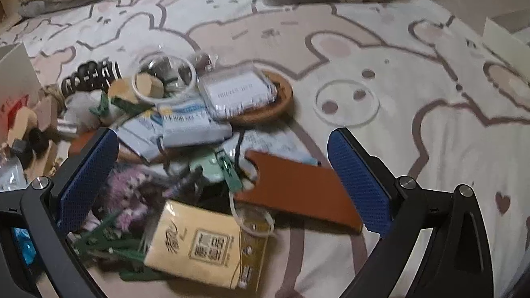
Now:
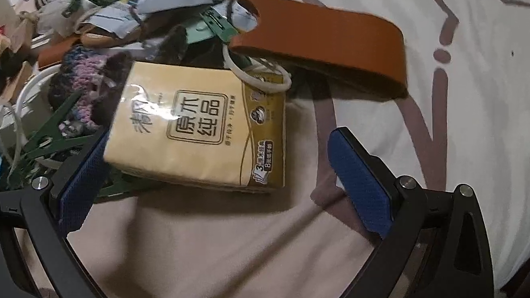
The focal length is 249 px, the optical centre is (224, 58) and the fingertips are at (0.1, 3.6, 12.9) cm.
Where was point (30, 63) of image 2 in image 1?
[55, 142]
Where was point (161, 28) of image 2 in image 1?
[181, 154]
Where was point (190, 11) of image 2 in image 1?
[205, 144]
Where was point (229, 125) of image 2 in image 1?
[228, 255]
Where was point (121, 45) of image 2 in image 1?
[147, 164]
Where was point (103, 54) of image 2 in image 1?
[132, 171]
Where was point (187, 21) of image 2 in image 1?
[203, 151]
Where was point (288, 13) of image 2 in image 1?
[282, 171]
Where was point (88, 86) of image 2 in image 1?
[122, 198]
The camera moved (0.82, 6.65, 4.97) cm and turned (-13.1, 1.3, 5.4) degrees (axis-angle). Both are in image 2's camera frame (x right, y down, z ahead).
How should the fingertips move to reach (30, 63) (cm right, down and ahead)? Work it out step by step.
Same point in image 1: (55, 142)
Lens distortion: too large to triangulate
Depth ≈ 23.9 cm
Right of the camera ≈ -24.1 cm
Down from the camera ≈ 0.7 cm
From the fingertips = (right, down, depth) − fingertips = (-24.1, 0.7, 23.9) − (0.1, 3.6, 12.9) = (-24.2, -2.9, 11.0) cm
Between the fingers? no
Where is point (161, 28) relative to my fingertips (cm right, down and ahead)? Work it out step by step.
Same point in image 1: (181, 154)
Lens distortion: too large to triangulate
Depth ≈ 18.8 cm
Right of the camera = (x − centre x) × depth / focal length = (161 − 224) × 18.8 / 249 = -4.8 cm
Down from the camera = (y − centre y) × depth / focal length = (28 − 58) × 18.8 / 249 = -2.3 cm
From the fingertips = (right, down, depth) − fingertips = (-4.8, -2.3, 18.8) − (0.1, 3.6, 12.9) = (-4.9, -5.9, 5.9) cm
Between the fingers? no
